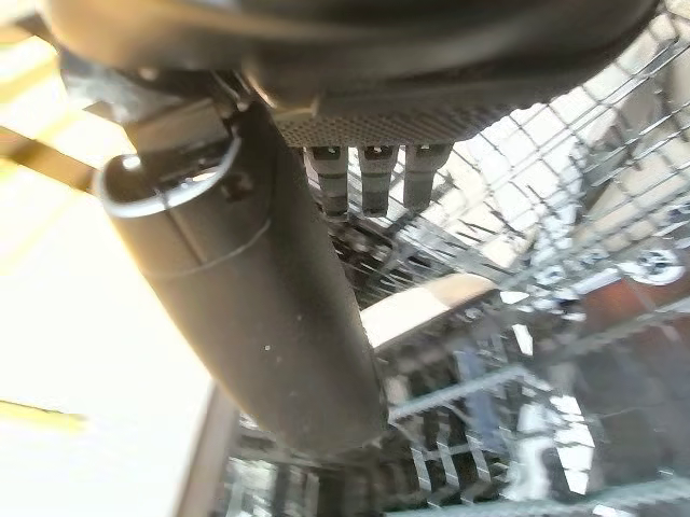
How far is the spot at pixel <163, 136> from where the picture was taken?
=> Roughly 4.7cm.
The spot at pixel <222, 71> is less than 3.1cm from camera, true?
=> No.
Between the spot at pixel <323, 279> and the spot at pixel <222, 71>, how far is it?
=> Roughly 4.0cm.
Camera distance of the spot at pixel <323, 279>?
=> Roughly 6.9cm.
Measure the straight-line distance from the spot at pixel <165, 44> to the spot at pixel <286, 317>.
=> Roughly 4.5cm.
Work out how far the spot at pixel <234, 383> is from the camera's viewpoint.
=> Roughly 7.2cm.
